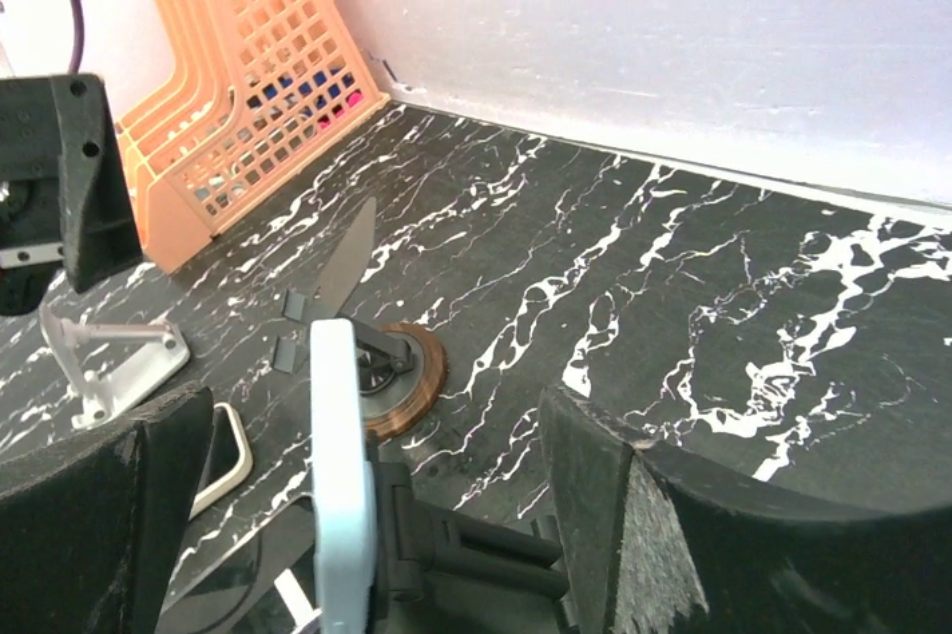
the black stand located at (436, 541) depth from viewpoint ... 20 centimeters
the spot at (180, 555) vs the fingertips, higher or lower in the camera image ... lower
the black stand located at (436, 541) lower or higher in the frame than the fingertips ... lower
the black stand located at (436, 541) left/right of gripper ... right
